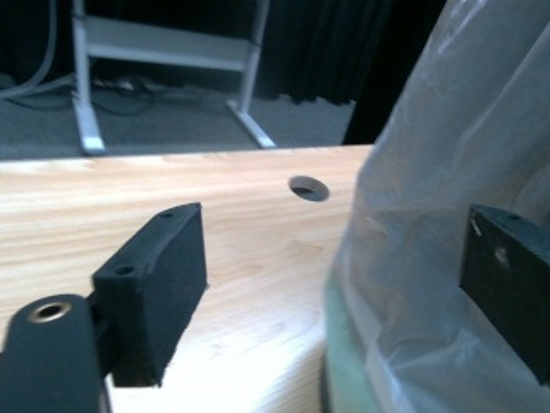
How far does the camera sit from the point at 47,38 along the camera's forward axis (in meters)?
1.583

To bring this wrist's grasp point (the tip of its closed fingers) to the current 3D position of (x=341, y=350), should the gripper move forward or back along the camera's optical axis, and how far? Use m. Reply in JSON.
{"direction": "forward", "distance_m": 0.048}

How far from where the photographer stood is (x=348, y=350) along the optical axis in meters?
0.157

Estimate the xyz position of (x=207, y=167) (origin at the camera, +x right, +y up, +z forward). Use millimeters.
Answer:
(-75, 43, 420)

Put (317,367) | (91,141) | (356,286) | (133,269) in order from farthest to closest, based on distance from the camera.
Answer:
(91,141), (317,367), (356,286), (133,269)

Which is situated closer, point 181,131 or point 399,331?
point 399,331

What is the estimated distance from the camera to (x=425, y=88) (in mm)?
120

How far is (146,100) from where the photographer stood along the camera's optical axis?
185.9 cm

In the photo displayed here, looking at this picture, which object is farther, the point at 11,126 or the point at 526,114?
the point at 11,126

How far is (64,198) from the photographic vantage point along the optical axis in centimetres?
32.9

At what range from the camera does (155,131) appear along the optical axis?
65.05 inches

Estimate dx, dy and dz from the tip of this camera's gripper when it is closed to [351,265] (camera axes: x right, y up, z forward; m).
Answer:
(0.017, -0.018, 0.047)

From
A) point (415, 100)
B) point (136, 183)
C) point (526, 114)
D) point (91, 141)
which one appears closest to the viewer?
point (526, 114)

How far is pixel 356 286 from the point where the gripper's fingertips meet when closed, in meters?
0.053

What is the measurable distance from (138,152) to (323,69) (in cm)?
133.8

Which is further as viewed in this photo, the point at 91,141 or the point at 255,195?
the point at 91,141

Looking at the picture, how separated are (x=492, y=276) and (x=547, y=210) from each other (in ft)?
0.071

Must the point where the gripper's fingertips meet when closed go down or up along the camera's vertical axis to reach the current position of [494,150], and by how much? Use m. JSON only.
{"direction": "up", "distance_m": 0.024}

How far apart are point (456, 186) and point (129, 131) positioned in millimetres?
1658

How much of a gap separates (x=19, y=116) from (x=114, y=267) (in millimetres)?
1746

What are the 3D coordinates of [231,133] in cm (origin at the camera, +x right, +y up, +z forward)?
(-20.8, 35.1, 181.0)

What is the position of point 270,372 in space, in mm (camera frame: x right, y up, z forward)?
(-3, -110, 248)

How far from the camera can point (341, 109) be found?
252.7cm

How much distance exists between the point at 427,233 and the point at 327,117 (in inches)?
90.48

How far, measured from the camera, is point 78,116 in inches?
60.90

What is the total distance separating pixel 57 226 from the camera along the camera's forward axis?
30.3cm

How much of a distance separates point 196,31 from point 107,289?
192.4 cm
